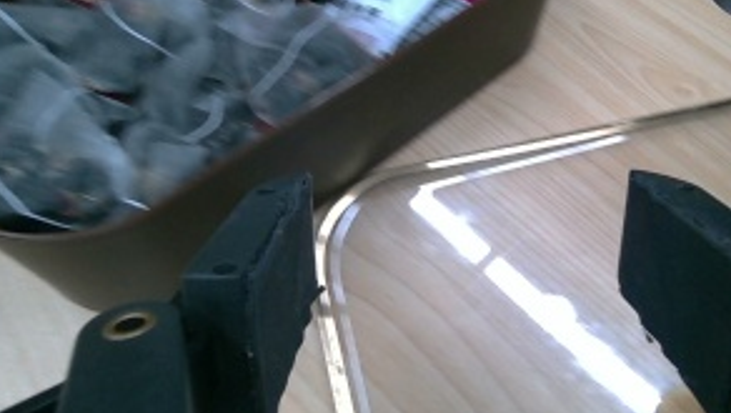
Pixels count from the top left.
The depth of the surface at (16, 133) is 17.5 centimeters.
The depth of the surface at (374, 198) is 22.2 centimeters.
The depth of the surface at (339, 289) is 20.4 centimeters.
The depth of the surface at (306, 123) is 16.6 centimeters.
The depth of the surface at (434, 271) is 20.7 centimeters.
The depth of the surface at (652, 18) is 27.6 centimeters.
